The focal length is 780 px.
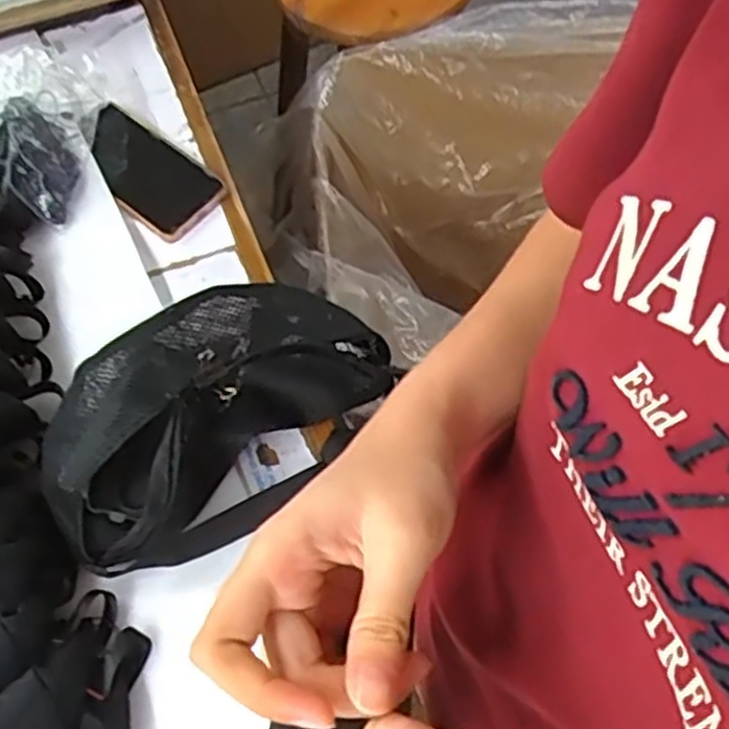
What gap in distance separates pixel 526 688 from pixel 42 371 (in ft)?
1.526

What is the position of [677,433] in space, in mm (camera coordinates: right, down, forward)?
(83, 19, 211)

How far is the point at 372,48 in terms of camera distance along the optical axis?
3.399ft

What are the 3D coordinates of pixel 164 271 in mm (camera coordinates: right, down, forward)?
(-170, -78, 667)

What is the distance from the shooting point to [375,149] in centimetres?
107.7

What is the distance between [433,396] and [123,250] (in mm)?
485

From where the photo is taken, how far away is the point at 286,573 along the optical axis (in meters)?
0.251

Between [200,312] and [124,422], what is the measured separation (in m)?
0.122

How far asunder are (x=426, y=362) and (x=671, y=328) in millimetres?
130

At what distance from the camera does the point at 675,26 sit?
271 mm

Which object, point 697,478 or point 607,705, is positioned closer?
point 697,478

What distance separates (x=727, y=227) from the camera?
0.205 m

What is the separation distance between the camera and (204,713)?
0.494m

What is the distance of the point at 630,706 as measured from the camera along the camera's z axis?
0.792 ft

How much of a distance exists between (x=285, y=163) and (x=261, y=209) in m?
0.090

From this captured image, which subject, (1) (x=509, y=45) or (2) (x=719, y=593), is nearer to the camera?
(2) (x=719, y=593)

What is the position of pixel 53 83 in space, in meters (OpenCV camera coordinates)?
(-0.269, -0.241, 0.691)

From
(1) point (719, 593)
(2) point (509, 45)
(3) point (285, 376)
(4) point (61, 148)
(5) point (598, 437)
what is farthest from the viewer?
(2) point (509, 45)

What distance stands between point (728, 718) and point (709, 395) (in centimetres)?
8.9

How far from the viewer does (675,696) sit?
0.230 meters

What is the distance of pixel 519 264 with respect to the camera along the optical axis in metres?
0.384

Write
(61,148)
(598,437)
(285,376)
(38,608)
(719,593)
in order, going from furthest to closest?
(61,148), (285,376), (38,608), (598,437), (719,593)
